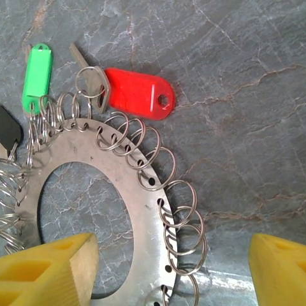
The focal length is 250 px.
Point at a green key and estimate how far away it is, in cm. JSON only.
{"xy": [37, 69], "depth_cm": 17.0}
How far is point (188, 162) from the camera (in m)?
0.123
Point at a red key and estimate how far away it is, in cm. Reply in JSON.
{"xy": [139, 94], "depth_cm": 12.6}
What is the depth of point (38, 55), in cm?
17.0
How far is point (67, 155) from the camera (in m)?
0.161
